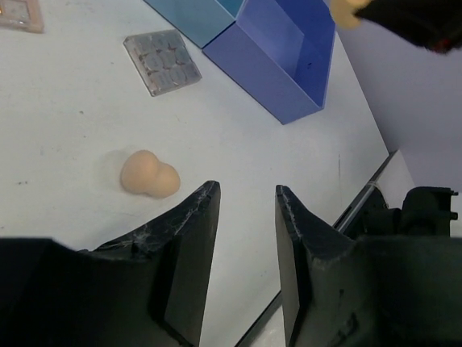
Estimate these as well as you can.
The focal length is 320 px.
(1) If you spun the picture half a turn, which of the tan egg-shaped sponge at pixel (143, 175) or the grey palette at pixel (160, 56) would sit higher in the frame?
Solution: the tan egg-shaped sponge
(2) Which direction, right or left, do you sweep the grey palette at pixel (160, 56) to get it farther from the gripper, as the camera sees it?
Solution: left
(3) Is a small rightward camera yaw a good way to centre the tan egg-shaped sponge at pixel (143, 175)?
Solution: no
